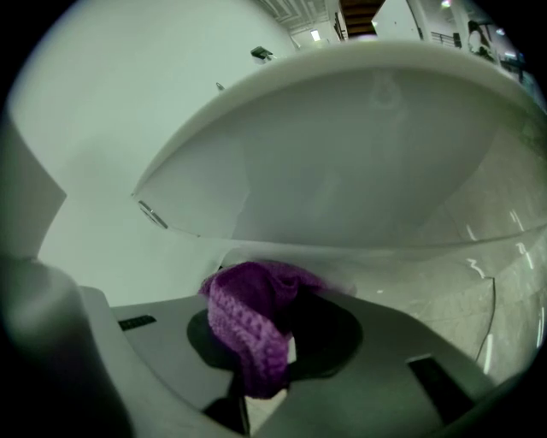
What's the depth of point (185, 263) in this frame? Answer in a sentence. In this image, the depth of point (185, 263) is roughly 42.2 centimeters.
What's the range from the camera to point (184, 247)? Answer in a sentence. The camera is separated from point (184, 247) by 42.0 centimeters.
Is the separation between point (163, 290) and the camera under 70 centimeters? Yep.
